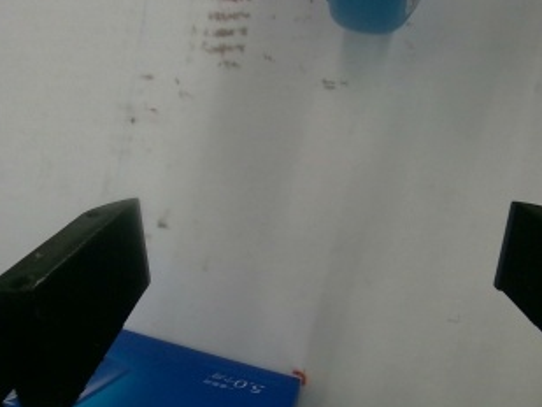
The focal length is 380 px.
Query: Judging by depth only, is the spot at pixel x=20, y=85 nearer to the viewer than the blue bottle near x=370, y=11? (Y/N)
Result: N
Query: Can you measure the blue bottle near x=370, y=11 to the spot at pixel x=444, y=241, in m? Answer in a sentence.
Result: Taking depth into account, the blue bottle near x=370, y=11 and the spot at pixel x=444, y=241 are 0.139 m apart.
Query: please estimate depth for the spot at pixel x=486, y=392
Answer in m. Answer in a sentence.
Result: The range from the camera to the spot at pixel x=486, y=392 is 0.222 m.
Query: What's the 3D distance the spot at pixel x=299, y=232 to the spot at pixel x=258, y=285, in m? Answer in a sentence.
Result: A straight line from the spot at pixel x=299, y=232 to the spot at pixel x=258, y=285 would be 0.044 m long.
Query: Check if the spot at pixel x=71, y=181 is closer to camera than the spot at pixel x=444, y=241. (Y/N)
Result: N
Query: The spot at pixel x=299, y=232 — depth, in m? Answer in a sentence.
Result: The camera is separated from the spot at pixel x=299, y=232 by 0.244 m.
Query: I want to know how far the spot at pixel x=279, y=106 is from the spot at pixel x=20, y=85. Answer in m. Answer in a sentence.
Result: The Euclidean distance from the spot at pixel x=279, y=106 to the spot at pixel x=20, y=85 measures 0.199 m.
